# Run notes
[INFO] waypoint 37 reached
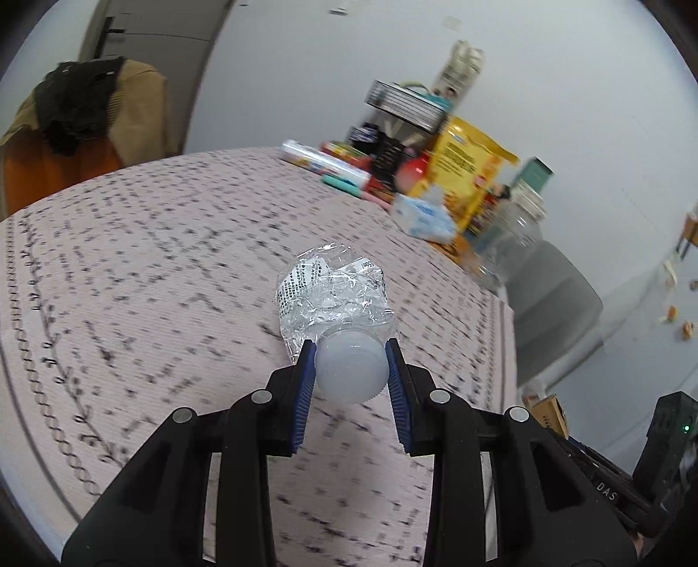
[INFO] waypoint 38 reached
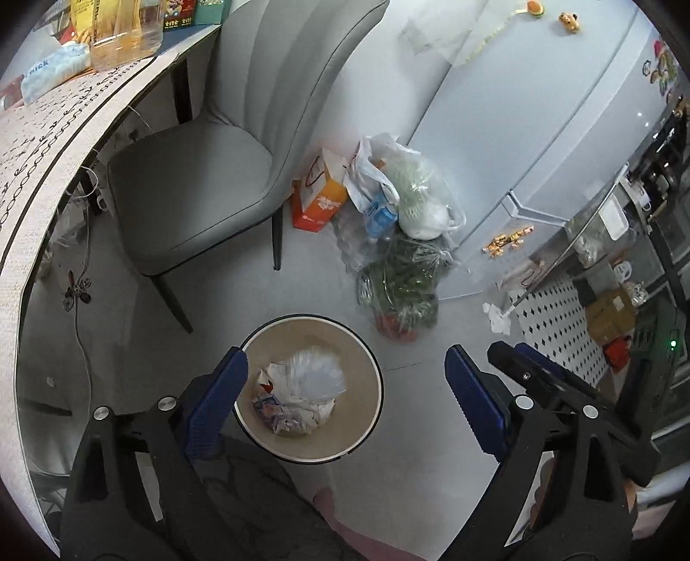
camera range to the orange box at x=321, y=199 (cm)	90.1
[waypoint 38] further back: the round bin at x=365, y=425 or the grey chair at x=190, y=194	grey chair
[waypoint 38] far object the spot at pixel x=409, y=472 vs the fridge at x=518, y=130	spot at pixel x=409, y=472
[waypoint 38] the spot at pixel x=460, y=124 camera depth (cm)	67.6
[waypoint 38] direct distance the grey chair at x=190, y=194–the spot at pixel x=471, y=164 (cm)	74.4
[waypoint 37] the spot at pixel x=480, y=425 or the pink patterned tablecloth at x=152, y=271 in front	spot at pixel x=480, y=425
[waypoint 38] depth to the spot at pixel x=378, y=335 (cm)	92.5
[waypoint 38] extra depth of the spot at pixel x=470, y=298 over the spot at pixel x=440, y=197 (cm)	46.1
